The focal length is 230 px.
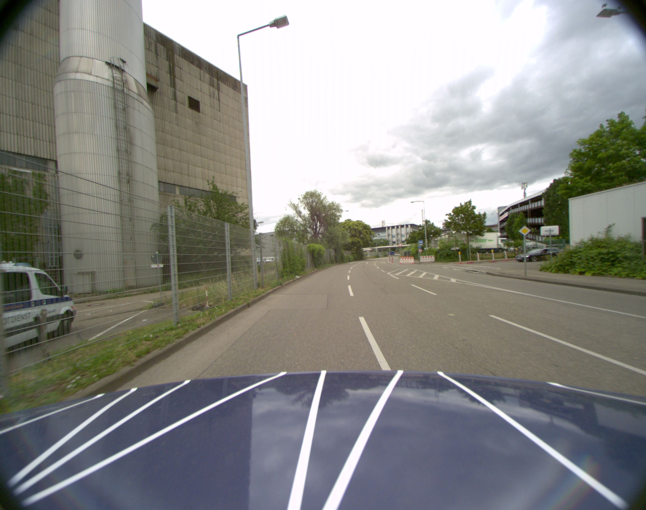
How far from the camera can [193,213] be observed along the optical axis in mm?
24198

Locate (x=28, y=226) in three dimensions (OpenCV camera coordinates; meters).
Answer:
(-24.86, -2.57, 19.07)

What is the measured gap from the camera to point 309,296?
950 centimetres

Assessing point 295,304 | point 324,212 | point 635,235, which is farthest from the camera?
point 324,212

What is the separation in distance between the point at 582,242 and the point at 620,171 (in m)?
7.54

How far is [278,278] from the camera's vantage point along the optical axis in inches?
505

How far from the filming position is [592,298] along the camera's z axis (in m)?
7.86

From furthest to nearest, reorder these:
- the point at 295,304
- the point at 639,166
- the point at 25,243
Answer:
the point at 25,243
the point at 639,166
the point at 295,304

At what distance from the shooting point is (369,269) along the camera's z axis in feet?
75.7

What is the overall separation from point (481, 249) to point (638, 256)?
22.5 meters

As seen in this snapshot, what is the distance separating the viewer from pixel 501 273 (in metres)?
15.2

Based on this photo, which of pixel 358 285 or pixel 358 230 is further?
pixel 358 230

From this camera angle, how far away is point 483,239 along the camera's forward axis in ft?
120

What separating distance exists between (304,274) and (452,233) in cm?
2957

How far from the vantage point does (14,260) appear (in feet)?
50.2

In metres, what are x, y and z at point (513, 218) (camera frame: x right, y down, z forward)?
(54.79, -11.34, 65.58)

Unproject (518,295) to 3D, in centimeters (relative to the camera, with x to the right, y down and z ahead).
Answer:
(729, 141, 851)

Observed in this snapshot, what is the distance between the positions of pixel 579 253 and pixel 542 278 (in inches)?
128

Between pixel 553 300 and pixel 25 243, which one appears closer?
pixel 553 300

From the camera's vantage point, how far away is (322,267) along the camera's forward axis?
86.8 feet

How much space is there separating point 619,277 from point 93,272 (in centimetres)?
3123

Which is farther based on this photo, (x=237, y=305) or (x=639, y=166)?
(x=639, y=166)

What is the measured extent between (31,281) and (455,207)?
140ft
